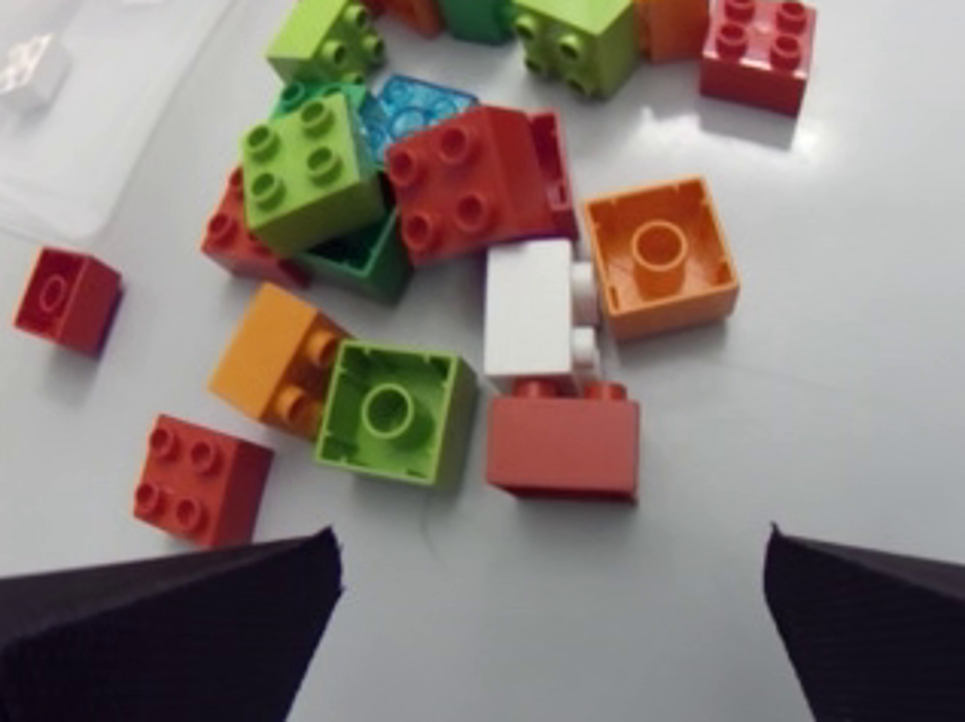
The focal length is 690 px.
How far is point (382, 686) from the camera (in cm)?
16.3
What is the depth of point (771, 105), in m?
0.188
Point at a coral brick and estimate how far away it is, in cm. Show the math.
Position in the image: (564, 446)
Edge pixels: (488, 441), (637, 441)
Size in the image = 637 - 488 = 149 px
Real size: about 3.1 cm
Depth = focal length * real size / size in the image = 690 * 3.1 / 149 = 14.4 cm
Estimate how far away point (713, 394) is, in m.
0.172
